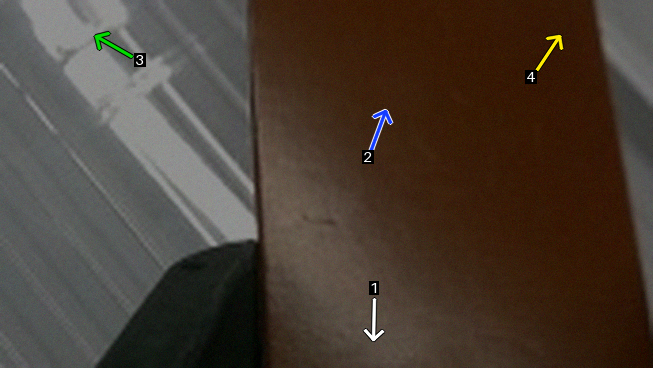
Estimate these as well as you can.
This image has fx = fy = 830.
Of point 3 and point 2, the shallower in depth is point 2.
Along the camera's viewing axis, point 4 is 10 centimetres out.
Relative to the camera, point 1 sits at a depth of 9 centimetres.
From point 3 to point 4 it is 10 centimetres.
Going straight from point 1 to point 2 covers 3 centimetres.
